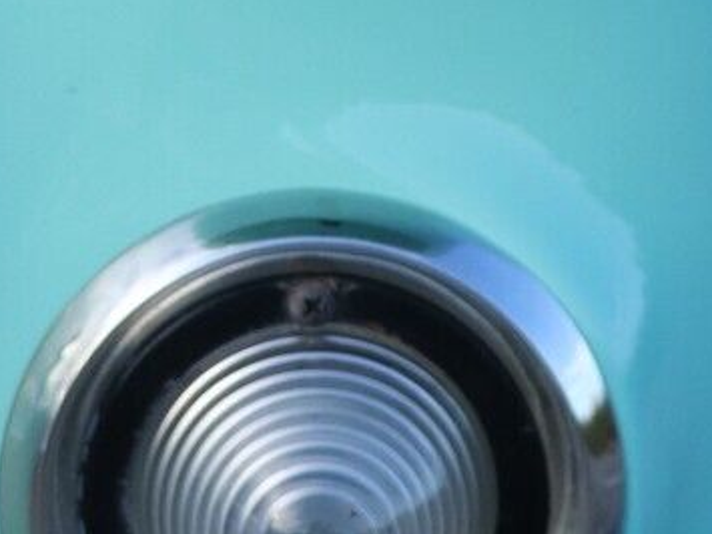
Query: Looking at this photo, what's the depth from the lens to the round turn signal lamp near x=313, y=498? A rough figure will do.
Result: 70cm
